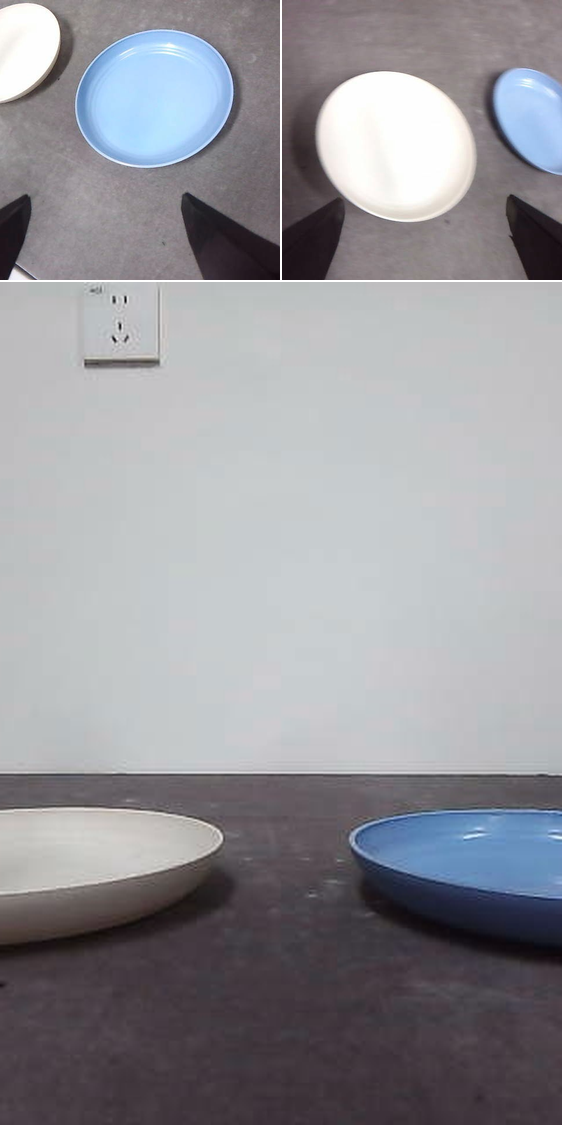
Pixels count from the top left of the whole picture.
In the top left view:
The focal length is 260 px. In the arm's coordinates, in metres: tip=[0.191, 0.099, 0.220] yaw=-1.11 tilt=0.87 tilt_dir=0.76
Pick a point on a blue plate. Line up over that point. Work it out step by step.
Blue plate: at (154, 97)
Going straight down, the gripper lands at: (162, 241)
Gap right in the image ≈ 0.007 m (measured in the arm's xy plane; from this camera angle, the point appears left of the landing spot)
Gap up in the image ≈ 0.180 m
Image right, in the arm's axes = (cos(yaw), sin(yaw)) = (cos(-1.11), sin(-1.11)) = (0.445, -0.896)
Image up, in the arm's axes = (-sin(yaw), cos(yaw)) = (0.896, 0.445)
Move = gap right * image right + gap up * image up = 0.007 * (0.445, -0.896) + 0.180 * (0.896, 0.445) = (0.164, 0.074) m
New position = tip + move = (0.191, 0.099) + (0.164, 0.074) = (0.355, 0.173) m
Distance to move = sqrt(0.164^2 + 0.074^2) = 0.180 m
Lined up already (within 0.02 m)? 0.180 >= 0.02, so no
